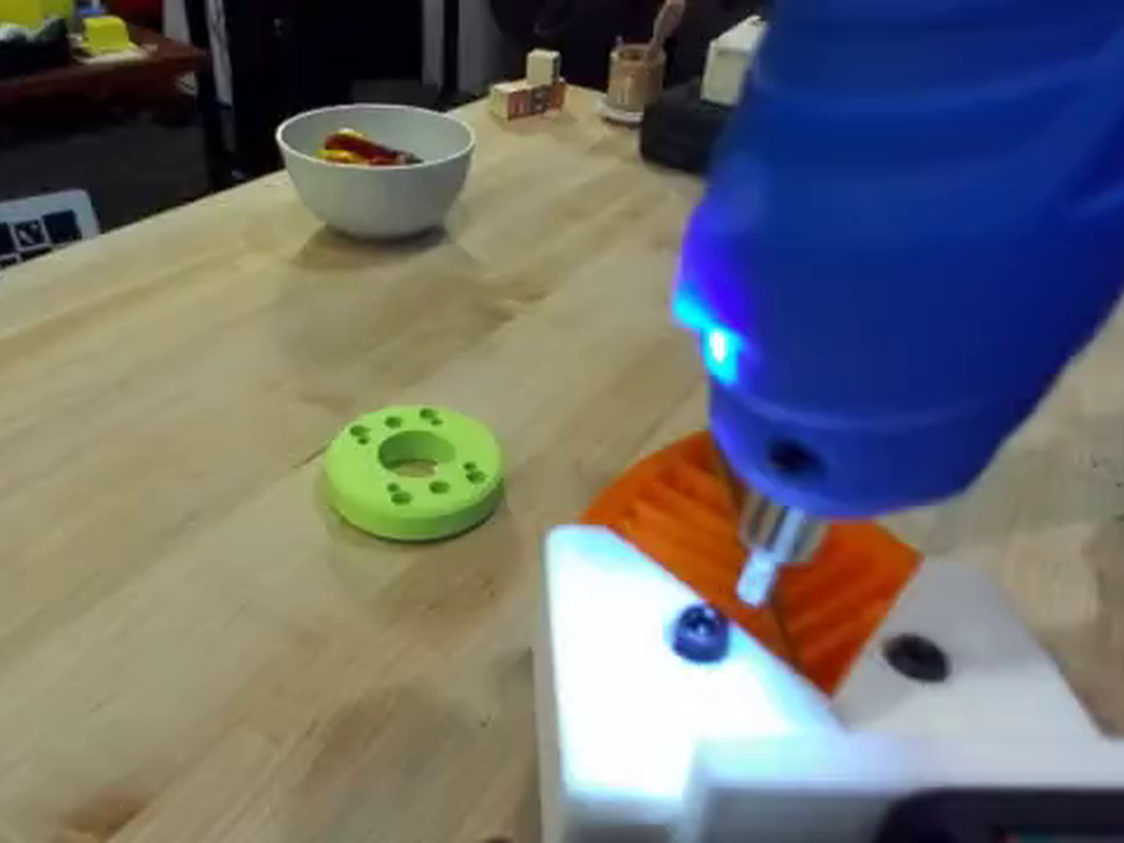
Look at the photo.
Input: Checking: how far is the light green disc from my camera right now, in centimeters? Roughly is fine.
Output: 44 centimetres.
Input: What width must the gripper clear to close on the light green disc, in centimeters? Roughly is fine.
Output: 8 centimetres.
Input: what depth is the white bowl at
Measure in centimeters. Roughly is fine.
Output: 62 centimetres.
